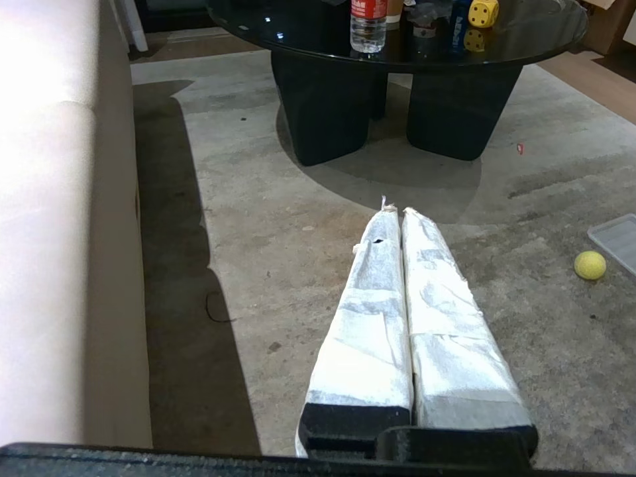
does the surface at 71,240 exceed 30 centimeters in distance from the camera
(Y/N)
Y
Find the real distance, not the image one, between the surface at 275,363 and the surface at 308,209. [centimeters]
44.9
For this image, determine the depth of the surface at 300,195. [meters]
1.177
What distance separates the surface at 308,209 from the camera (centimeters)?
113.5
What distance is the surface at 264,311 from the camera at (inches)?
35.6
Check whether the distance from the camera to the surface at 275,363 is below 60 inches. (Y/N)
Y
